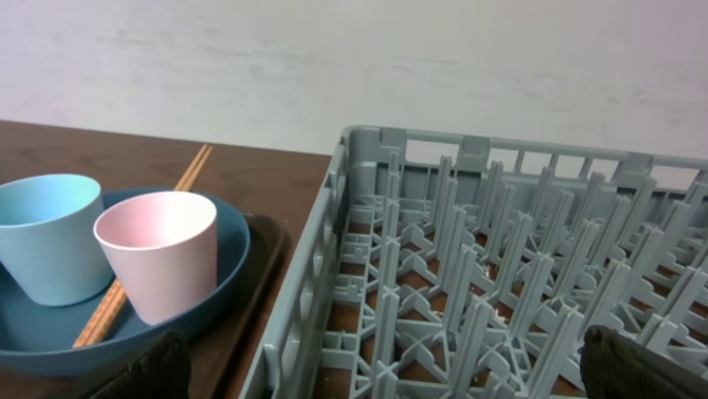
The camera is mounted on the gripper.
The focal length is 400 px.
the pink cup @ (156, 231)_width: 2.8 in
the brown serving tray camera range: 9.9 in
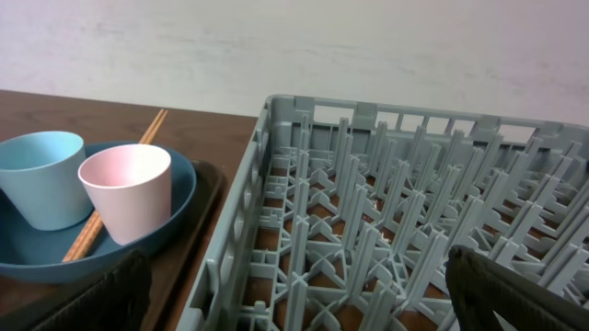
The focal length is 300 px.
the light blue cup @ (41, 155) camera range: 11.9 in
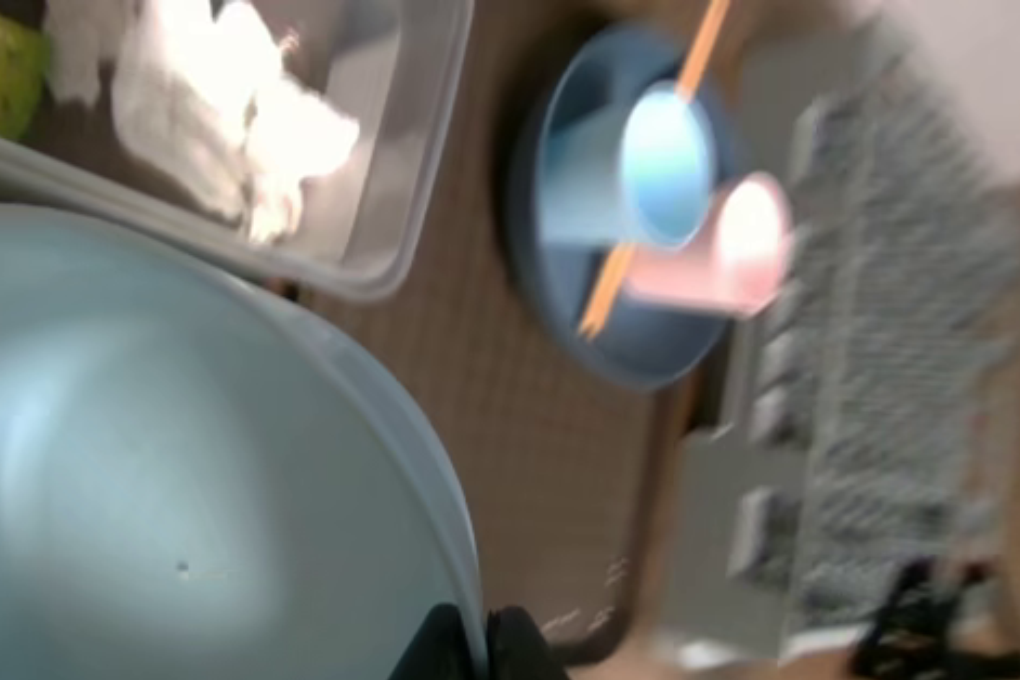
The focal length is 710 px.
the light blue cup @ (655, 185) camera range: 15.2 in
